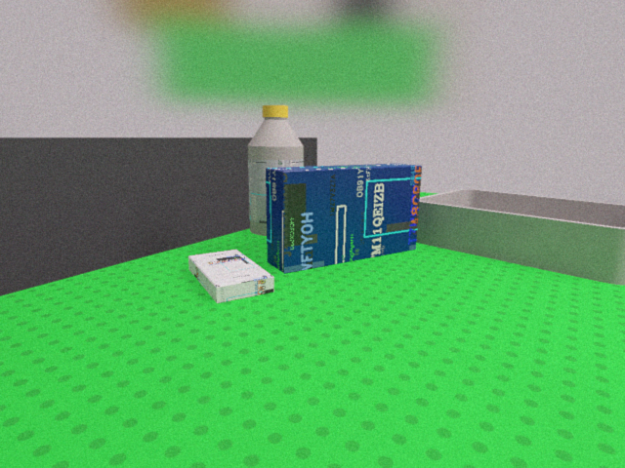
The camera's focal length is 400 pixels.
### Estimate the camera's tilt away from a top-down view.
76 deg

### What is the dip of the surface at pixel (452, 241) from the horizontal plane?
90 deg

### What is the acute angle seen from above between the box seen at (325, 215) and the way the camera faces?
59 deg

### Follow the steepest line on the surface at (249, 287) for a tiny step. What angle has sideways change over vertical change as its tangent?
1 deg

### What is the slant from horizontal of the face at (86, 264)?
90 deg

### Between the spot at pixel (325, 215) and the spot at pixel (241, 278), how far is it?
4 inches

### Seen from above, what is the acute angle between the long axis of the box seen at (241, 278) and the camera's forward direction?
30 deg

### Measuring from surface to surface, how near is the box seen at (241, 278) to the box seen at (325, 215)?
1 inch

